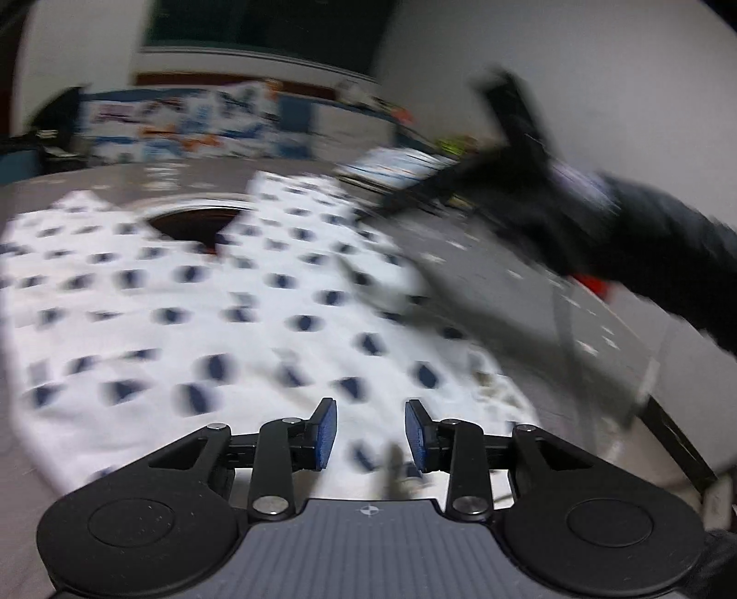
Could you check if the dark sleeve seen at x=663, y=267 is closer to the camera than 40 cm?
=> yes
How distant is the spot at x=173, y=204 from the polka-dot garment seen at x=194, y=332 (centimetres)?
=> 22.8 cm
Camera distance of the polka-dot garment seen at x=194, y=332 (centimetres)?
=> 18.6 cm
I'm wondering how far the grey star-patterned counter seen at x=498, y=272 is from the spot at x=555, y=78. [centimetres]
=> 181.7 cm
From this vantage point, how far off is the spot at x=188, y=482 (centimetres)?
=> 6.2 cm
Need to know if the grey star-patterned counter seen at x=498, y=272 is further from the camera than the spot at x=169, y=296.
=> yes
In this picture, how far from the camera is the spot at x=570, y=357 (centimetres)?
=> 32.5 cm
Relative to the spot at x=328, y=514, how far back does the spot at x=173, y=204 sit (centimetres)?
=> 26.3 cm
